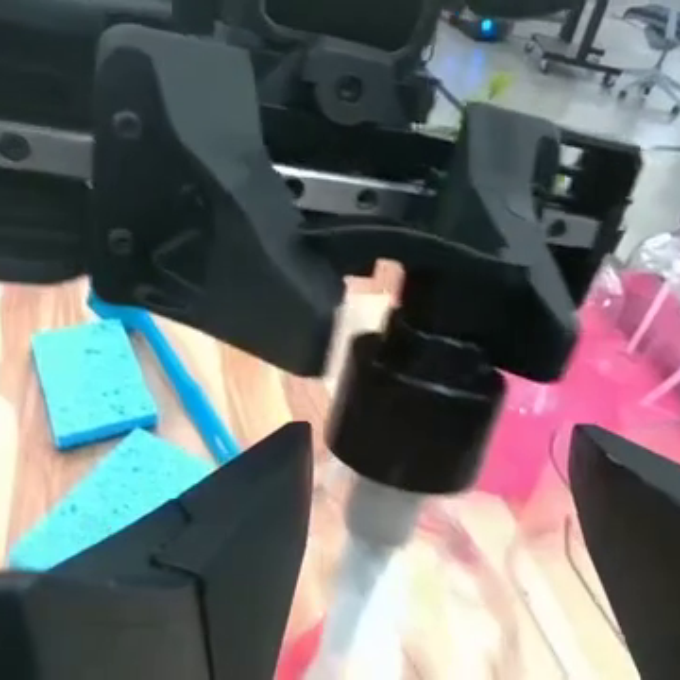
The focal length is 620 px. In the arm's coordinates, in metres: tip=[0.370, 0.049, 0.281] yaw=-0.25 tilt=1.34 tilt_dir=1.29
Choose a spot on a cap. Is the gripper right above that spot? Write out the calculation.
Cap: pixel (412, 408)
Spot straight below the gripper: (438, 478)
Error right in the picture ≈ -0.005 m
Error up in the picture ≈ 0.009 m
Picture right, in the arm's axes = (cos(yaw), sin(yaw)) = (cos(-0.25), sin(-0.25)) = (0.969, -0.247)
Picture up, in the arm's axes = (-sin(yaw), cos(yaw)) = (0.247, 0.969)
Move = error right * picture right + error up * picture up = -0.005 * (0.969, -0.247) + 0.009 * (0.247, 0.969) = (-0.003, 0.010) m
Goal = tip + move = (0.370, 0.049) + (-0.003, 0.010) = (0.367, 0.059) m
Length of the move = sqrt((-0.003)^2 + 0.010^2) = 0.010 m
Lined up (within 0.02 m)? 0.010 < 0.02, so yes
